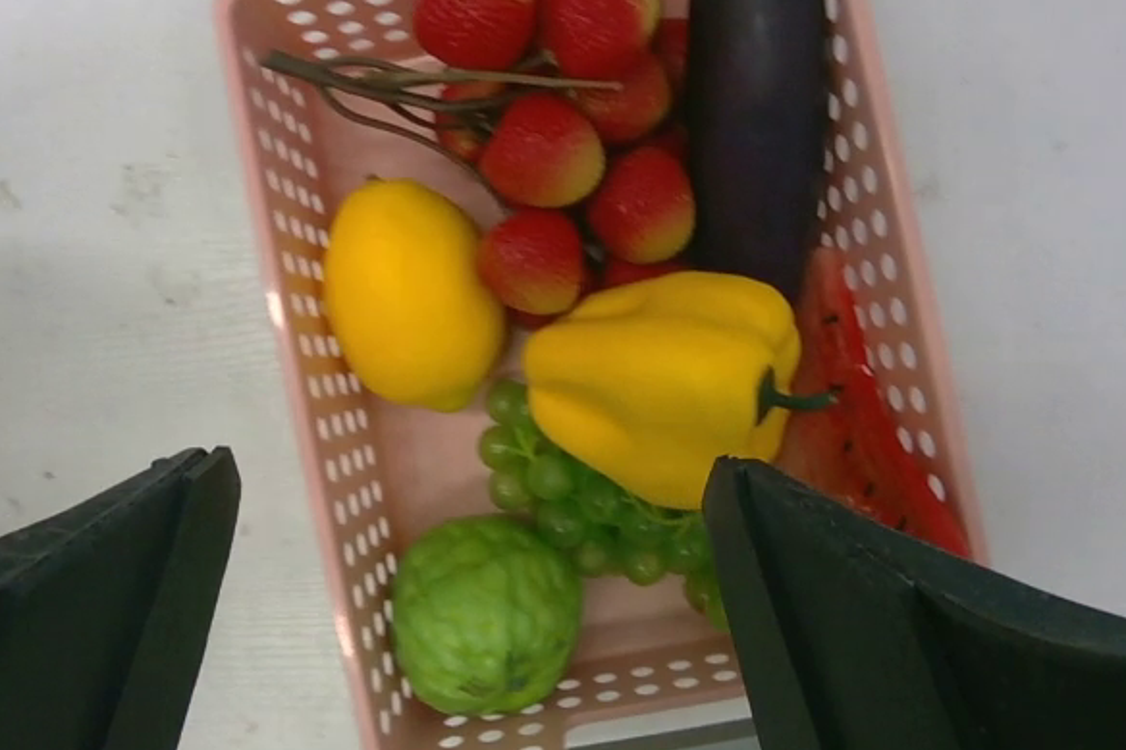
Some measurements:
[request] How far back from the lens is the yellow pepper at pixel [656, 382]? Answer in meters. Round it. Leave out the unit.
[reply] 0.26
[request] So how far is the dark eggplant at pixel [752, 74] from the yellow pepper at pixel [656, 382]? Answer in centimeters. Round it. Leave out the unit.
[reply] 11
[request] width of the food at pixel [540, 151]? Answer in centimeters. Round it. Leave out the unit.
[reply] 4
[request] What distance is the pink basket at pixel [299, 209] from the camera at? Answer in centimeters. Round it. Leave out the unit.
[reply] 32
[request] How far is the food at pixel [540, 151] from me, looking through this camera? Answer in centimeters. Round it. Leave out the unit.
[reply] 27
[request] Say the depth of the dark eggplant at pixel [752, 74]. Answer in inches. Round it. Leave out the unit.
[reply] 11
